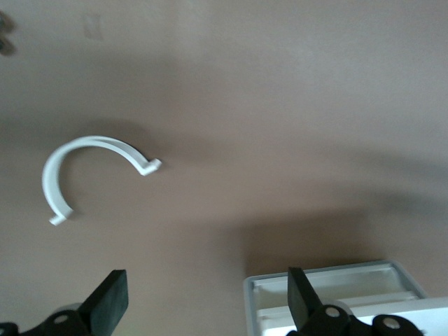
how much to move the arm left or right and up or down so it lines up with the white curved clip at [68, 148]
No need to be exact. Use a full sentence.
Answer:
The in-plane displacement between the gripper axis and the white curved clip at [68, 148] amounts to 21 cm to the left and 7 cm up.
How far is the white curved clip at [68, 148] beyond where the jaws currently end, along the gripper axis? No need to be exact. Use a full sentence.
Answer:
Ignoring sideways offset, the white curved clip at [68, 148] is ahead of the fingertips along the gripper's pointing direction by 23 cm.
